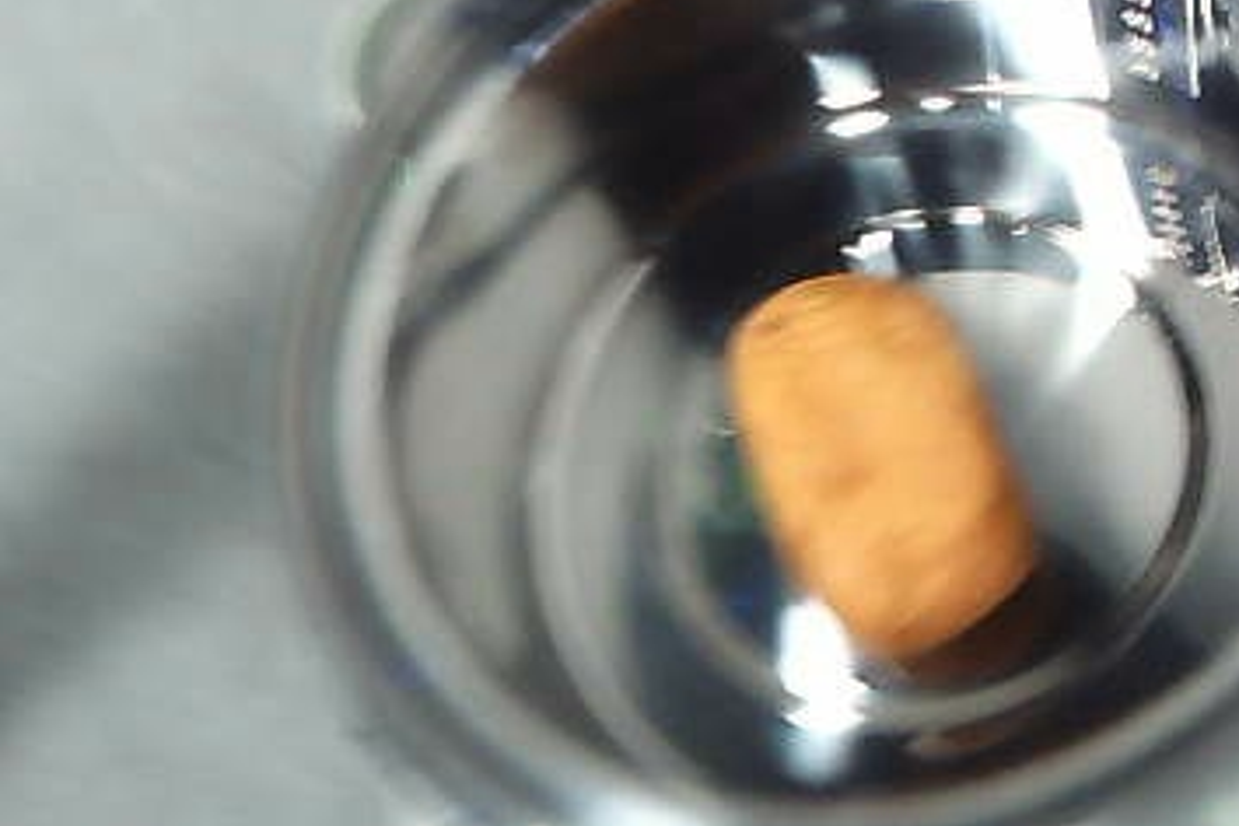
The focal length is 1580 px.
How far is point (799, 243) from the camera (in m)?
0.40
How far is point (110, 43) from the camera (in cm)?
58.4
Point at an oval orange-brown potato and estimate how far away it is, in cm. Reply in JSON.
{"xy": [862, 407], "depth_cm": 32.2}
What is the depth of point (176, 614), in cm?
48.1
